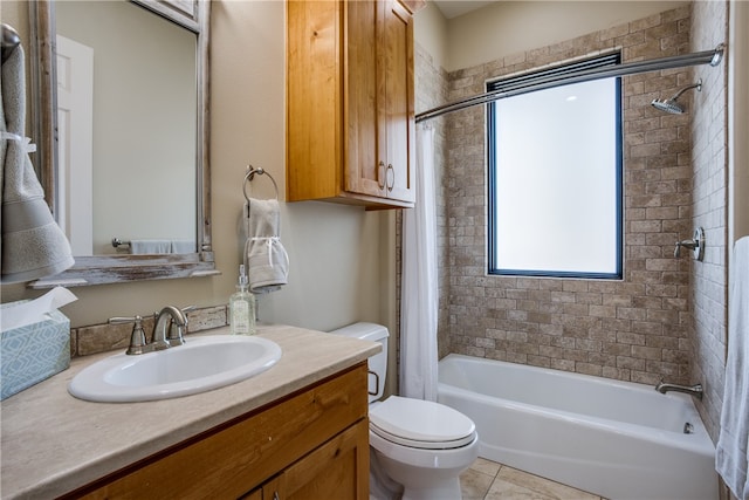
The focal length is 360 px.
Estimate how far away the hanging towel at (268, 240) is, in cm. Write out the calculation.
Opposite edges: (255, 198), (271, 290)
Physical span ≈ 35.0 cm
Span in pixels = sqrt((271 - 255)^2 + (290 - 198)^2) = 93 px
Distance from the camera = focal length * physical span / span in pixels = 360 * 35.0 / 93 = 135.5 cm
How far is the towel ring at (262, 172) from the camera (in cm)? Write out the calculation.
Opposite edges: (242, 186), (277, 186)
Physical span ≈ 13.9 cm
Span in pixels = 277 - 242 = 35 px
Distance from the camera = focal length * physical span / span in pixels = 360 * 13.9 / 35 = 143.0 cm
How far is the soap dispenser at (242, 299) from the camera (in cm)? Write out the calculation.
Opposite edges: (241, 264), (243, 334)
Physical span ≈ 24.1 cm
Span in pixels = sqrt((243 - 241)^2 + (334 - 264)^2) = 70 px
Distance from the camera = focal length * physical span / span in pixels = 360 * 24.1 / 70 = 123.9 cm
